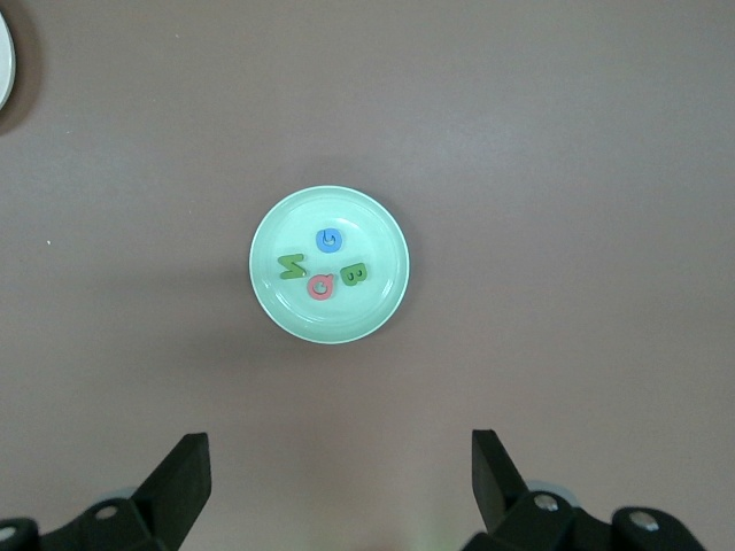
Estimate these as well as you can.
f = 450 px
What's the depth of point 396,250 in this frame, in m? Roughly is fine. 0.56
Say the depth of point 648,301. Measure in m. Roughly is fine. 0.58
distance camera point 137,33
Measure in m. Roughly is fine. 0.54
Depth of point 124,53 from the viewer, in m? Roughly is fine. 0.54
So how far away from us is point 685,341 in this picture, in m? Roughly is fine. 0.59
